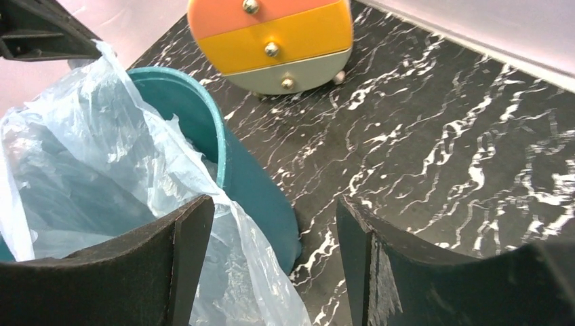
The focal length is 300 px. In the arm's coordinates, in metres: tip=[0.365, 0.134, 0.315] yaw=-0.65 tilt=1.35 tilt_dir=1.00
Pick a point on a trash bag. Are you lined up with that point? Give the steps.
Trash bag: pixel (102, 168)
Where the gripper would land if lowered vertically: (353, 269)
Gap right in the picture ≈ -0.203 m
Gap up in the picture ≈ 0.077 m
Picture right, in the arm's axes = (cos(yaw), sin(yaw)) = (cos(-0.65), sin(-0.65)) = (0.796, -0.605)
Picture up, in the arm's axes = (-sin(yaw), cos(yaw)) = (0.605, 0.796)
Move = gap right · picture right + gap up · picture up = -0.203 · (0.796, -0.605) + 0.077 · (0.605, 0.796) = (-0.115, 0.184) m
Target = tip + move = (0.365, 0.134) + (-0.115, 0.184) = (0.250, 0.318) m
Distance to move = √((-0.115)² + 0.184²) = 0.217 m
Lined up (within 0.02 m)? 0.217 ≥ 0.02, so no
